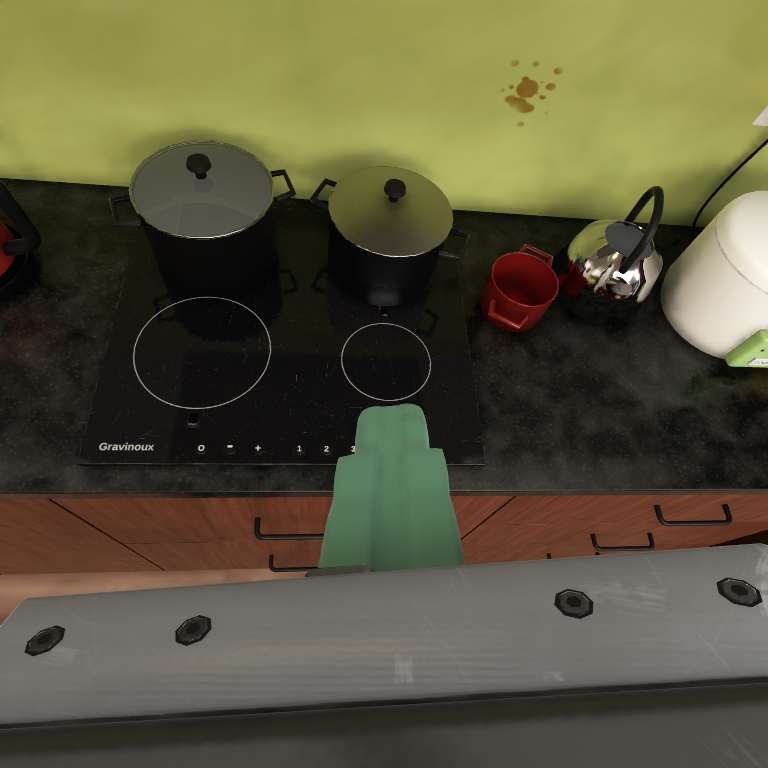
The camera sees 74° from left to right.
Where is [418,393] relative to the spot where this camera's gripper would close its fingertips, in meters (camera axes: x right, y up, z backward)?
(0.053, 0.000, -0.663)

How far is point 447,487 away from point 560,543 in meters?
1.26

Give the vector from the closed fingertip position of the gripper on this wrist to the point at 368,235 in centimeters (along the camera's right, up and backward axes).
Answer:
(-2.7, 24.5, -62.2)

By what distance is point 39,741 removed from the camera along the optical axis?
0.183ft

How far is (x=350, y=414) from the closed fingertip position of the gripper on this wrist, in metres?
0.63

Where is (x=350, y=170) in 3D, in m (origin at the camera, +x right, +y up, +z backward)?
(-0.063, 0.400, -0.954)

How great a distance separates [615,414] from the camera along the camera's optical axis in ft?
2.83

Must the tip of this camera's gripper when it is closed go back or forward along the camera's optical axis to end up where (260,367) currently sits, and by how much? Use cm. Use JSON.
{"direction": "forward", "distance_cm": 64.9}

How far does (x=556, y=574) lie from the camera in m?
0.07

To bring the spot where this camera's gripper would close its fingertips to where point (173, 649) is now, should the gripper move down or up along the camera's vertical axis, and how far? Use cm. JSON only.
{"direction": "down", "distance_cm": 1.9}

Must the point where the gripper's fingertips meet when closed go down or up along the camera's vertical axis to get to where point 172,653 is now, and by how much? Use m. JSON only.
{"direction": "down", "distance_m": 0.019}

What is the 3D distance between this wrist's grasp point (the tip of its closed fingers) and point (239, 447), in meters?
0.62

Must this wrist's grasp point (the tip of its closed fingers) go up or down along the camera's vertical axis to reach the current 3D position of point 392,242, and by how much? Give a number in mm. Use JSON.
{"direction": "up", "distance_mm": 234}

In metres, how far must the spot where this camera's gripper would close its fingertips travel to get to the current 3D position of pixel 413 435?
0.03

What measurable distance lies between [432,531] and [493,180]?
3.296 ft

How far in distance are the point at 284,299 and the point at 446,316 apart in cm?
28.6

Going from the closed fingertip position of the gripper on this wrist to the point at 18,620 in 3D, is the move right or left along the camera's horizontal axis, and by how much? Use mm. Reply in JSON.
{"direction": "left", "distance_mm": 56}

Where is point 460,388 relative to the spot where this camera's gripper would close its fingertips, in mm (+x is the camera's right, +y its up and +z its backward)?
(123, 8, -678)

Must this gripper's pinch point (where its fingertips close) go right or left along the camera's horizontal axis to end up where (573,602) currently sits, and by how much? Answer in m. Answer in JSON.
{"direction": "right", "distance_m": 0.021}

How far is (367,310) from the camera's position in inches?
35.12
